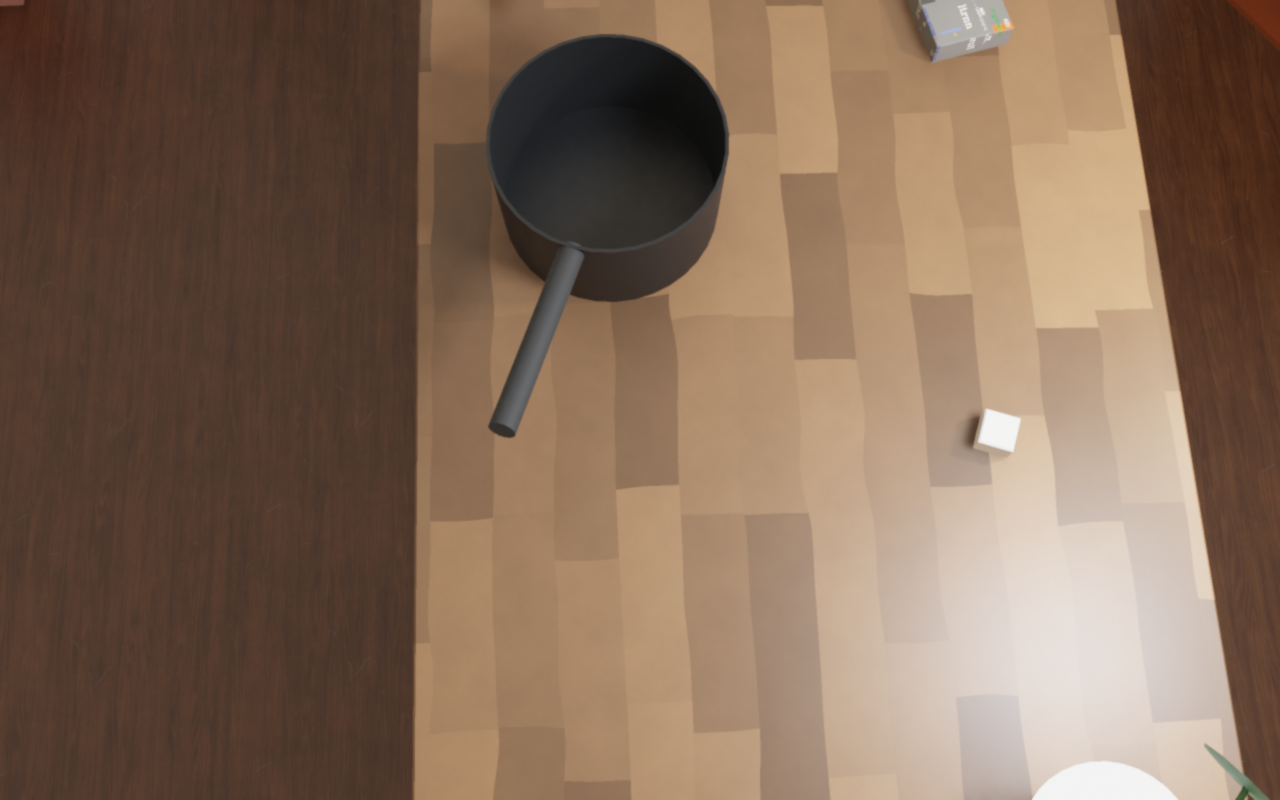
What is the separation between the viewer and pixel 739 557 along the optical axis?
1.15 m

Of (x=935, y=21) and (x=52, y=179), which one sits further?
(x=52, y=179)

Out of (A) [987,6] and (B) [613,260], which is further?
(A) [987,6]

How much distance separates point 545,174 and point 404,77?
3.816 ft

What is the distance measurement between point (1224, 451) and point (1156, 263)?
101.6 centimetres

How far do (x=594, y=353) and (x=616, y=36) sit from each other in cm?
26.9

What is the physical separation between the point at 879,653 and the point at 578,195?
47.7 cm

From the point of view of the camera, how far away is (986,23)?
126.8 cm

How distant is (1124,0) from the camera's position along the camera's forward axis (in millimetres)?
2361

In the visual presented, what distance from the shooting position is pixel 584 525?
1156 millimetres

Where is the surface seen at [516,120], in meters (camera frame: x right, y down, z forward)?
(-0.107, -0.243, 1.205)

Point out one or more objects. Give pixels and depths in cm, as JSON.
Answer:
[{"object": "block", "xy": [996, 433], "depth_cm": 115.7}]

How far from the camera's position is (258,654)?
79.97 inches

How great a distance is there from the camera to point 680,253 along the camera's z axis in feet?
3.82

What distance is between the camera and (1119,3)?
2.36m

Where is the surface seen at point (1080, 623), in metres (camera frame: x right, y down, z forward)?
(0.360, 0.183, 1.131)

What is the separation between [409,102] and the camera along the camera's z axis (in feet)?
7.56
